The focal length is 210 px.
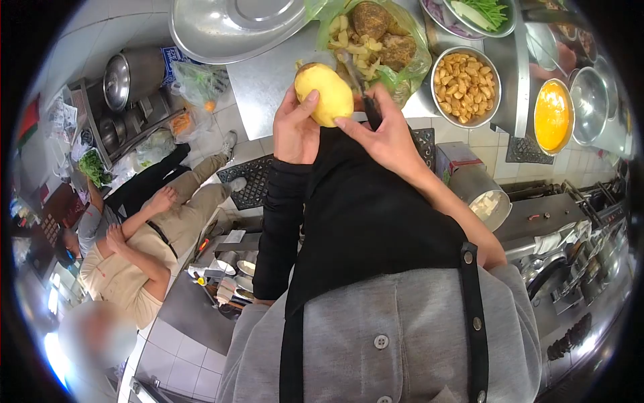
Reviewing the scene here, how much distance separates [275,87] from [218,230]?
165.3 cm

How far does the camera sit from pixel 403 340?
0.464ft

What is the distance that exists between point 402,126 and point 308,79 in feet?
0.492

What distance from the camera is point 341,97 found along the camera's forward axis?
26.7cm

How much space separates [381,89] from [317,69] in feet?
0.322

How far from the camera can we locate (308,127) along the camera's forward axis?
31.7 centimetres

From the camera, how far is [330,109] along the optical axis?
27.2cm

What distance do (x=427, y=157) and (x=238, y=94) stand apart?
1311 mm

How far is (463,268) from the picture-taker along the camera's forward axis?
7.31 inches

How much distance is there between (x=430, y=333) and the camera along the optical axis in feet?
0.468

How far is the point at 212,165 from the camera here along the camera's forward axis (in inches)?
51.59

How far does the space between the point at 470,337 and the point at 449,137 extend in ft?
4.701

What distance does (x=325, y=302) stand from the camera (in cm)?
19.7

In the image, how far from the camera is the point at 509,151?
1.132 m

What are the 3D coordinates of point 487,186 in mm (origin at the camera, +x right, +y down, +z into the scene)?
(787, -101, 783)

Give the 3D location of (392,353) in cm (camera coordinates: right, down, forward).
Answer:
(5.3, 11.8, 12.9)

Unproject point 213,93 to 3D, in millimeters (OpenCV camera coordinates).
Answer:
(-722, -713, 1014)

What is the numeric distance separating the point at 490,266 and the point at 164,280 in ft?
3.643
